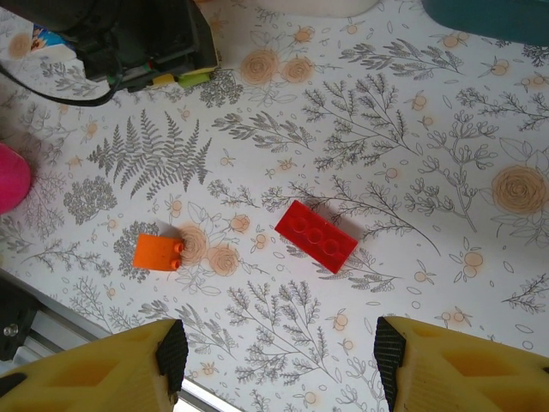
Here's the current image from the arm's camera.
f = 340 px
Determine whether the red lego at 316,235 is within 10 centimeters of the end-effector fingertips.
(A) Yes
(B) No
(B) No
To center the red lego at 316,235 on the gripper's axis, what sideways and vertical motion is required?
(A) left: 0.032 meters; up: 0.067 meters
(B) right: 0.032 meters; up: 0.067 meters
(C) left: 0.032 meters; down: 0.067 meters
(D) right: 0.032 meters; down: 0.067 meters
(D) right: 0.032 meters; down: 0.067 meters
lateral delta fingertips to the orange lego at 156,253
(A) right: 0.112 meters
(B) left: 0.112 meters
(B) left: 0.112 meters
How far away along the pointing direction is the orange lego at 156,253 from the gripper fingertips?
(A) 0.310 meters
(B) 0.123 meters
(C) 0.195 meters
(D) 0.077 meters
(C) 0.195 meters
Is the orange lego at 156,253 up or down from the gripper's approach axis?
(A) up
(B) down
(B) down
